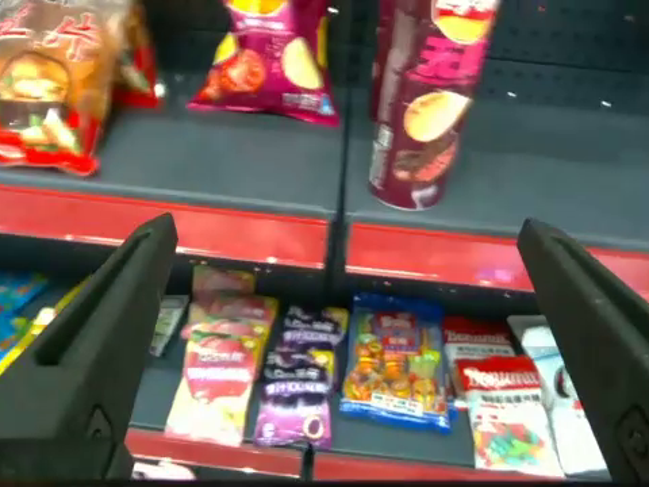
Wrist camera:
Q: Which of the spot at pixel x=595, y=375 and the spot at pixel x=372, y=430 is at the greater distance from the camera?
A: The spot at pixel x=372, y=430
Q: Depth estimate for the spot at pixel x=327, y=91, please.
A: 474 mm
Q: Find the depth of the spot at pixel x=350, y=436.
A: 617 mm
Q: the depth at the spot at pixel x=514, y=161?
A: 442 mm
Q: Tell me how far into the scene the spot at pixel x=258, y=378 sits, measured from the camera.
A: 670 mm
Q: Report the point-to-point distance between the spot at pixel x=350, y=436 and the spot at pixel x=448, y=294.
A: 314 mm
Q: depth from camera for the spot at pixel x=448, y=294
A: 794 mm
